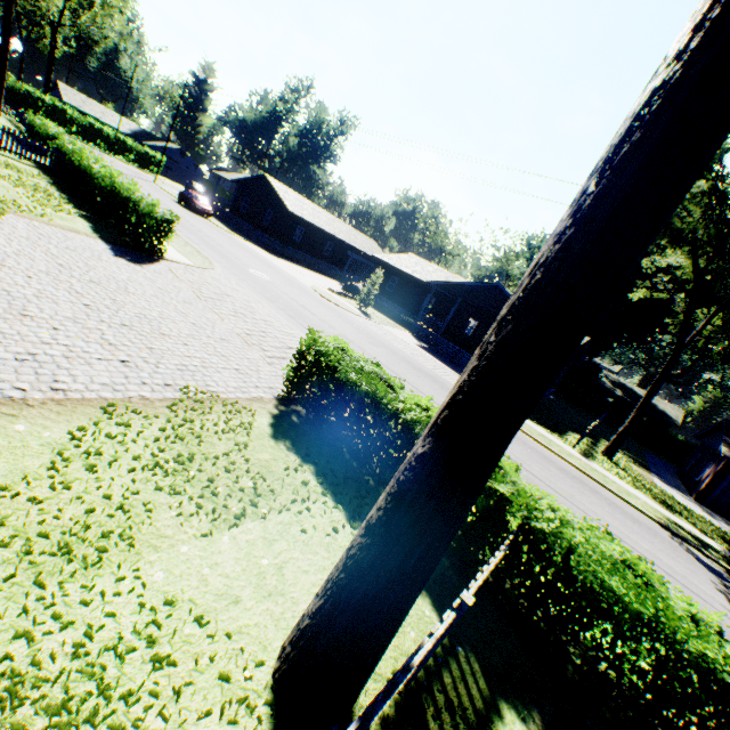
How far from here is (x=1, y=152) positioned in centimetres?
1850

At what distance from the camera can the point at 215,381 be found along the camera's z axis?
791 cm

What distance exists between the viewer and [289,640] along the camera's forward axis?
3.50 meters

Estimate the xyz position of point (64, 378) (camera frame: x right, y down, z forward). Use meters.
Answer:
(-4.73, 0.21, 5.74)

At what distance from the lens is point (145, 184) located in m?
38.0

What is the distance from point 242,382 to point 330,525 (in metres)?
4.20

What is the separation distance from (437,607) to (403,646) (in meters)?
0.98

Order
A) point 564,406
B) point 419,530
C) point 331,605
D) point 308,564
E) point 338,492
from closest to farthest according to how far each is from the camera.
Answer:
point 419,530
point 331,605
point 308,564
point 338,492
point 564,406

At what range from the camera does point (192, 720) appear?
289cm

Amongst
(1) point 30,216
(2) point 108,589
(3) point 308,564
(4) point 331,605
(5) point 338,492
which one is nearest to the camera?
(4) point 331,605

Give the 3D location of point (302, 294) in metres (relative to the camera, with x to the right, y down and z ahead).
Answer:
(-3.93, -4.44, 23.09)

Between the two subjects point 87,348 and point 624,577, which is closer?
point 624,577

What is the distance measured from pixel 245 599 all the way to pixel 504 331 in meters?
3.87

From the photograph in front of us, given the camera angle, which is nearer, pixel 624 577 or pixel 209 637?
pixel 209 637

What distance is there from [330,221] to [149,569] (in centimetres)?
4661

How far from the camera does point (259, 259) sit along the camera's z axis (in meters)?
28.0

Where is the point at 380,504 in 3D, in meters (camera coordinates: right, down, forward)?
(0.13, 1.16, 3.02)

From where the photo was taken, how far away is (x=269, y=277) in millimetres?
22953

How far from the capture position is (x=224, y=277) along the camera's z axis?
16.8 metres

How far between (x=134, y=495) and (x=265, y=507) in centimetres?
168

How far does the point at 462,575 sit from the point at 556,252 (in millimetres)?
5646

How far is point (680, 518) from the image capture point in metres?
17.4

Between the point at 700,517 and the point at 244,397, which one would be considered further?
the point at 700,517
